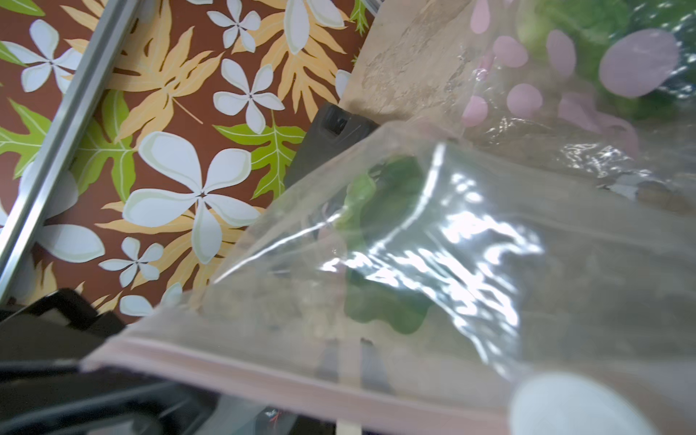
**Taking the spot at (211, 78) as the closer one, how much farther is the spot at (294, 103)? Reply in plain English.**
From the viewpoint, the spot at (294, 103) is farther than the spot at (211, 78) by approximately 0.10 meters.

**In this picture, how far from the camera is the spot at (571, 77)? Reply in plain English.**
From the viewpoint of this photo, the spot at (571, 77) is 0.14 meters away.

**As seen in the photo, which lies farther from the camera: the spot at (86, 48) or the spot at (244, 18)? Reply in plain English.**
When the spot at (86, 48) and the spot at (244, 18) are compared by camera distance, the farther is the spot at (244, 18).

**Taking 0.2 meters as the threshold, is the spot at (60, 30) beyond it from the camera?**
Yes

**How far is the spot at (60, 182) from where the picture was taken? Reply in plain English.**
From where the picture was taken, the spot at (60, 182) is about 0.42 meters away.

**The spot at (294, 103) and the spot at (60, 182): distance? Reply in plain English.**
Between the spot at (294, 103) and the spot at (60, 182), the distance is 0.46 meters.

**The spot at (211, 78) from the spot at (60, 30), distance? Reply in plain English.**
The straight-line distance between the spot at (211, 78) and the spot at (60, 30) is 0.21 meters.

